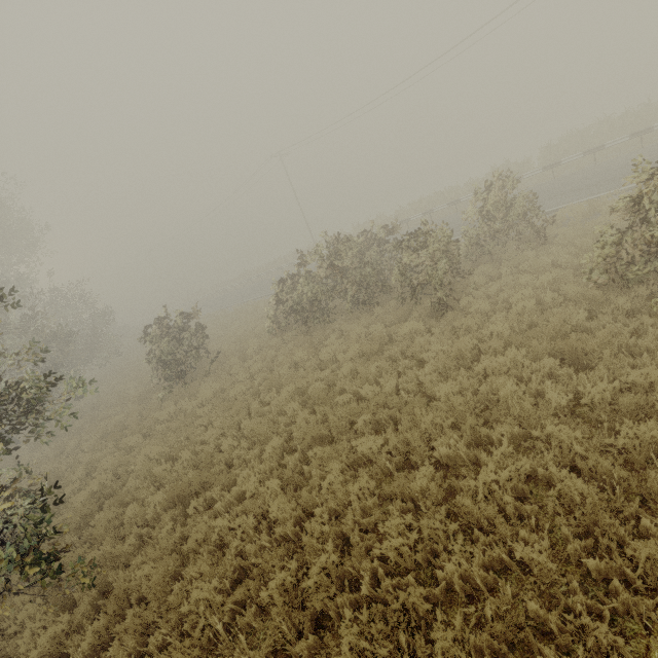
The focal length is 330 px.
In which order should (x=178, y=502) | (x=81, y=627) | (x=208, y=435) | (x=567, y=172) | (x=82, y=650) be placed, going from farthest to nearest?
(x=567, y=172) → (x=208, y=435) → (x=178, y=502) → (x=81, y=627) → (x=82, y=650)

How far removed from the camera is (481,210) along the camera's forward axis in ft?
41.0

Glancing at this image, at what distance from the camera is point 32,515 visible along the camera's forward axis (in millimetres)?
5195

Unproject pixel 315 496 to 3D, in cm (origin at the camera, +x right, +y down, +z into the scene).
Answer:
(-26, 312, 614)

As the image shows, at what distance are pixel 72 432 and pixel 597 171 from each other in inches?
1208

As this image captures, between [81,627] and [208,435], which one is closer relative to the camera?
[81,627]

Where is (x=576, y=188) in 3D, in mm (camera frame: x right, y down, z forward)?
(11849, -6725, 15766)

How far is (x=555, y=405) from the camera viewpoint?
18.4 ft

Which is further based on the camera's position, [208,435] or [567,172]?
[567,172]

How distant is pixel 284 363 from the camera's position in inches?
499

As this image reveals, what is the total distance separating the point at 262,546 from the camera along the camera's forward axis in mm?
5793

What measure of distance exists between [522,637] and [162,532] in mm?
6714

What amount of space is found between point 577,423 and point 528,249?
299 inches

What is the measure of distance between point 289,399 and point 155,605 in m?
5.37

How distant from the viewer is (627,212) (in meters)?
7.79

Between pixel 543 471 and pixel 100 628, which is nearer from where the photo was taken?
pixel 543 471

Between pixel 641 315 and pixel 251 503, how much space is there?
9085 mm

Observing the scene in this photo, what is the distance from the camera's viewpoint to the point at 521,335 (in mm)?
7703

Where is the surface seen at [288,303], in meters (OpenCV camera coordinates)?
(-1.85, -1.15, 15.01)

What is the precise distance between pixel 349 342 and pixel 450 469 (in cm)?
655

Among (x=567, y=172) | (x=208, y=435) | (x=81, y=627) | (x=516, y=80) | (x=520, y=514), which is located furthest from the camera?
(x=516, y=80)
